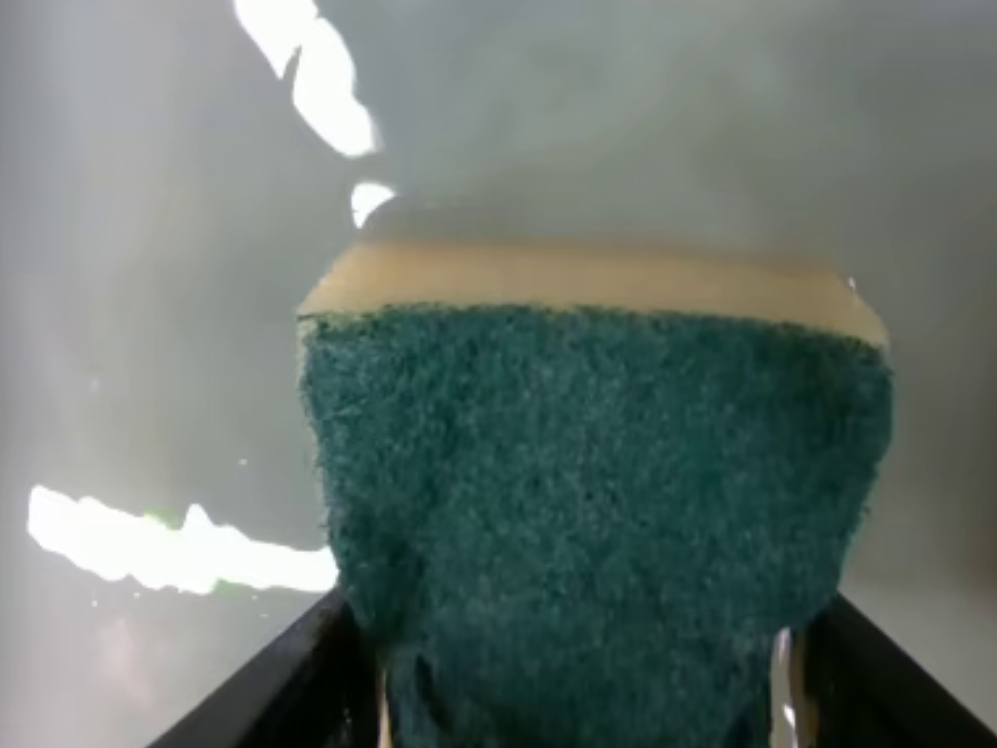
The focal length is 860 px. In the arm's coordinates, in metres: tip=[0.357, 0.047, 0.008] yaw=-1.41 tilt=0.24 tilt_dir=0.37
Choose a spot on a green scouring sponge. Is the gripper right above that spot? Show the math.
Green scouring sponge: pixel (599, 415)
Going straight down, the gripper lands at: (578, 629)
Gap right in the image ≈ 0.003 m
Gap up in the image ≈ 0.028 m
Image right, in the arm's axes = (cos(yaw), sin(yaw)) = (cos(-1.41), sin(-1.41)) = (0.160, -0.987)
Image up, in the arm's axes = (-sin(yaw), cos(yaw)) = (0.987, 0.160)
Move = gap right * image right + gap up * image up = 0.003 * (0.160, -0.987) + 0.028 * (0.987, 0.160) = (0.028, 0.002) m
Target = tip + move = (0.357, 0.047) + (0.028, 0.002) = (0.385, 0.049) m
Length of the move = sqrt(0.028^2 + 0.002^2) = 0.028 m
Lined up (within 0.02 m)? 0.028 >= 0.02, so no
